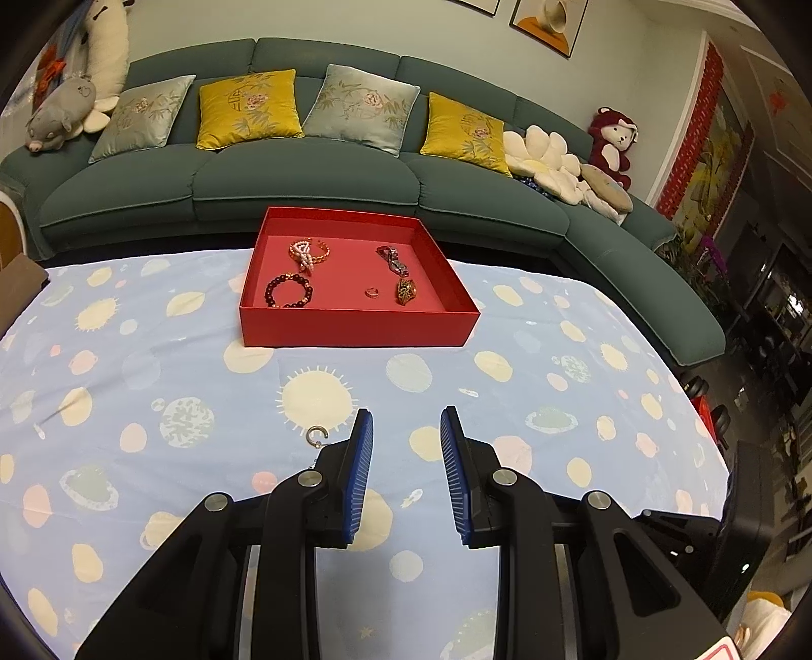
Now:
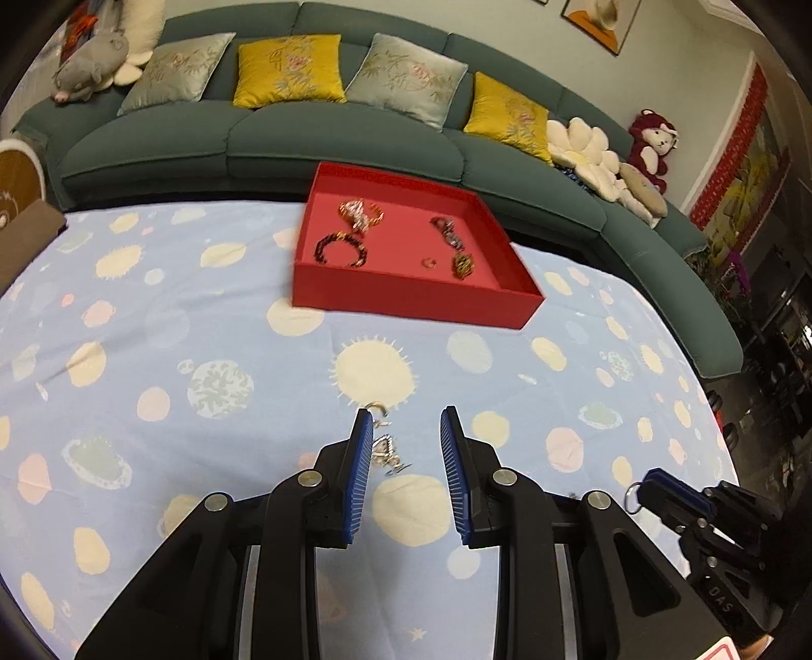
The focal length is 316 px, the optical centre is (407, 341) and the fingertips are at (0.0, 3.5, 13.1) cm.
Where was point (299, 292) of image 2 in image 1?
[250, 333]
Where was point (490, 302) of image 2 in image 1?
[430, 323]
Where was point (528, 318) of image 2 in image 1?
[467, 334]
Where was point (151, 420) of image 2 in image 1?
[132, 451]
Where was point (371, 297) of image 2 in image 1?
[316, 331]
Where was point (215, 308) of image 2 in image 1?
[180, 352]
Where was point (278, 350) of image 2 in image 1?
[234, 385]
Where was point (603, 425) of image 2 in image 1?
[555, 429]
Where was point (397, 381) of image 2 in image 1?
[337, 405]
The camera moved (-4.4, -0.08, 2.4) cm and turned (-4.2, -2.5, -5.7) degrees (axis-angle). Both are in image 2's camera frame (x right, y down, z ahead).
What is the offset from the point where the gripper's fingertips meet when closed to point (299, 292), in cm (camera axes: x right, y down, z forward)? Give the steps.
Match in image 1: (250, 333)
Lens distortion: too large to triangulate
Depth ≈ 24.6 cm
Right of the camera ≈ -8.9 cm
Down from the camera ≈ -4.1 cm
From the fingertips = (right, down, depth) − fingertips = (-8.9, -4.1, 24.6) − (0.0, 3.5, 13.1) = (-8.9, -7.6, 11.5) cm
Between the fingers? no
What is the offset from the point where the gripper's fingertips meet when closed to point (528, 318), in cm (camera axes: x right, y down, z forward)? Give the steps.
Match in image 1: (467, 334)
Lens distortion: too large to triangulate
Depth ≈ 31.6 cm
Right of the camera ≈ 12.7 cm
Down from the camera ≈ -2.5 cm
From the fingertips = (right, down, depth) − fingertips = (12.7, -2.5, 31.6) − (0.0, 3.5, 13.1) = (12.7, -6.0, 18.5) cm
Between the fingers? no
